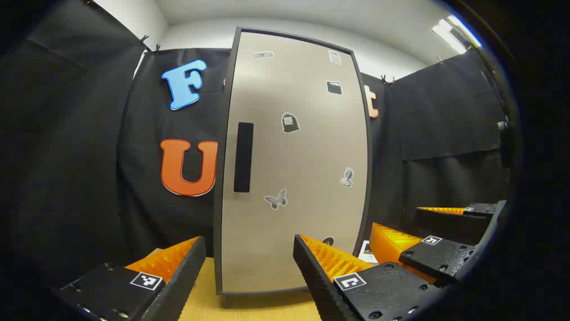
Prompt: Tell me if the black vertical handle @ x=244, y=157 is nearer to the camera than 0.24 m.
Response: no

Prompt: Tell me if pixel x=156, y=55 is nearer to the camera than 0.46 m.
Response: no

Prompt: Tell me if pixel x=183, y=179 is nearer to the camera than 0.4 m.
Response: no

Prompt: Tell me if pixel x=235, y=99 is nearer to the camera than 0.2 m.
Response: no

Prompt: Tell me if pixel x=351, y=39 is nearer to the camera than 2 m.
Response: yes

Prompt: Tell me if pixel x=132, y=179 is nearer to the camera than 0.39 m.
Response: no

